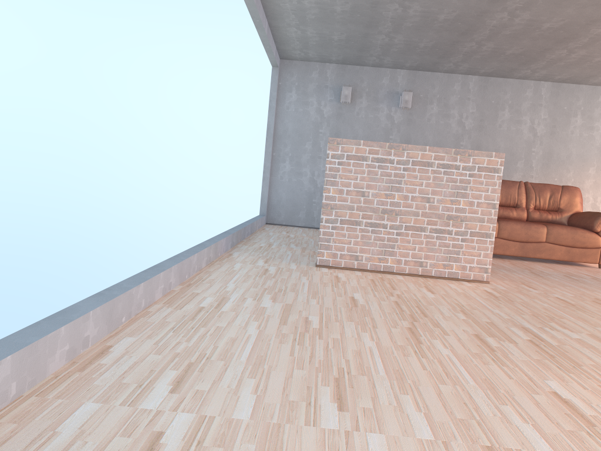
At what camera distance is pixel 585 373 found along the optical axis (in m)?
2.15

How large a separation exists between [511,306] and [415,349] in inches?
56.6

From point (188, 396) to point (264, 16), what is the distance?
16.4 feet

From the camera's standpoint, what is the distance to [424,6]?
16.4 ft

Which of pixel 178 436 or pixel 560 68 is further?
pixel 560 68

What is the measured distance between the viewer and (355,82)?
773 centimetres

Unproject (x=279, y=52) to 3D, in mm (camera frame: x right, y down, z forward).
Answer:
(-302, -2439, 7346)

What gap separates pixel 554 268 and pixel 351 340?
4262 millimetres

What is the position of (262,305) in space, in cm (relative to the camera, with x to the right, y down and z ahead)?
(-21, 43, 280)

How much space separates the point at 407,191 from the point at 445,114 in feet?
13.1

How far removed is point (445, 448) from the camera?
1.40 m

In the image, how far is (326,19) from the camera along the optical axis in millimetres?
5694

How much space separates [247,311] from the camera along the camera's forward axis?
8.68 feet

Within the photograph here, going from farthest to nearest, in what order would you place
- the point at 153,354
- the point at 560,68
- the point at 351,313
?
the point at 560,68 → the point at 351,313 → the point at 153,354

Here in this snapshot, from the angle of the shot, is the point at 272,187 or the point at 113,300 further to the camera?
the point at 272,187

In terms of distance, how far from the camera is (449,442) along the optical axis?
144 centimetres

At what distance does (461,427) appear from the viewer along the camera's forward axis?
1.54 m

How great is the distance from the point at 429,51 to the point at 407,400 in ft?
18.9

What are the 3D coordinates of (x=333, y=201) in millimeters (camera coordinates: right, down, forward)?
(265, -198, 4229)

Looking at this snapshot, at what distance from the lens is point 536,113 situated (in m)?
7.65

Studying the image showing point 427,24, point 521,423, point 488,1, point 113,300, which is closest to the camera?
point 521,423

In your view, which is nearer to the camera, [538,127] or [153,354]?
[153,354]

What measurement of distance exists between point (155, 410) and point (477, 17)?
198 inches
